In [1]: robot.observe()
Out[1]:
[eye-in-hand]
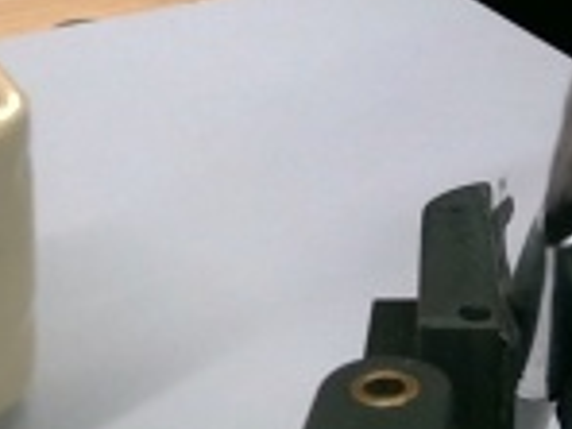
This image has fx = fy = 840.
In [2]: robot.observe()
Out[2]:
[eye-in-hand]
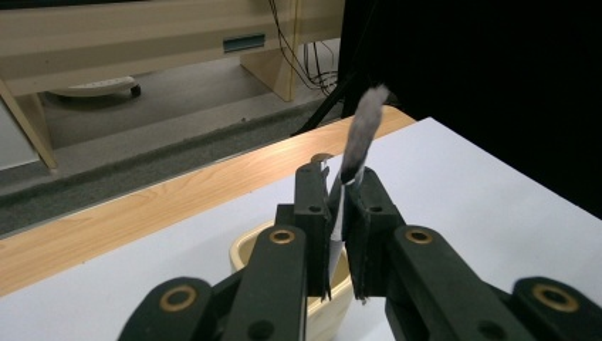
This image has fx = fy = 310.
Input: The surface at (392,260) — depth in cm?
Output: 7.1
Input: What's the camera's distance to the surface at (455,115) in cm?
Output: 118.8
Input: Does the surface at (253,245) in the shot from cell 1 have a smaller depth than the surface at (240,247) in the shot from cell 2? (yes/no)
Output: No.
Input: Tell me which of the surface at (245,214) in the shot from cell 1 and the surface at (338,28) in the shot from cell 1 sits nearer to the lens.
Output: surface at (245,214) in the shot from cell 1
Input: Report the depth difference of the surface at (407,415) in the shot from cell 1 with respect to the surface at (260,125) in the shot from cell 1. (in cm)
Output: -35.5
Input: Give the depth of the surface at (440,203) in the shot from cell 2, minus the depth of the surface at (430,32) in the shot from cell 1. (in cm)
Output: -10.8
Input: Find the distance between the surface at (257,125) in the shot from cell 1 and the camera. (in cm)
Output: 42.2
